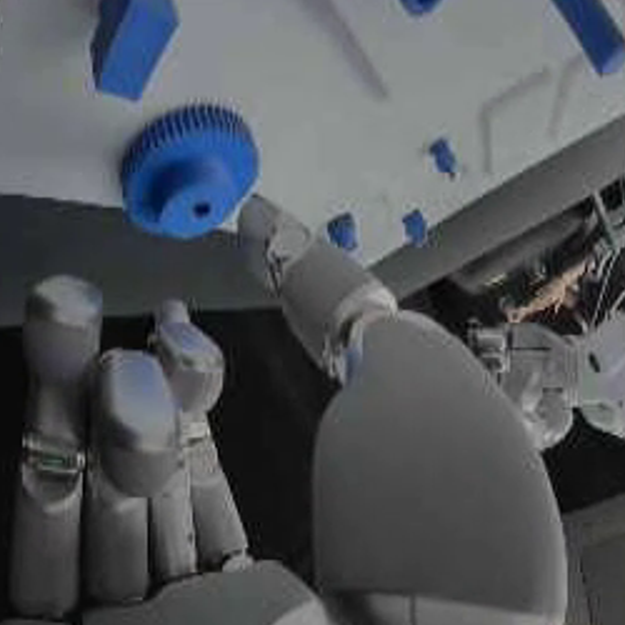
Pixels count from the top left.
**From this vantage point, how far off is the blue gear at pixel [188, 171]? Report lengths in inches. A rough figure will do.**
5

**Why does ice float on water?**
Ice floats because it is less dense than liquid water.

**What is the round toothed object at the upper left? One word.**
Gear

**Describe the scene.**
A grey robotic hand with jointed fingers reaches toward a pale surface holding several blue parts. One of the parts has a toothed rim and a raised hub, and others are blocky or very small. Part of another robotic hand and some cluttered hardware show at the right.

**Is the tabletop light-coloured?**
Yes, the tabletop is a pale grey or white.

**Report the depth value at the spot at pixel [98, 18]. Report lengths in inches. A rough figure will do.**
3

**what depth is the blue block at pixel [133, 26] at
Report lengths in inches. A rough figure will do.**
2

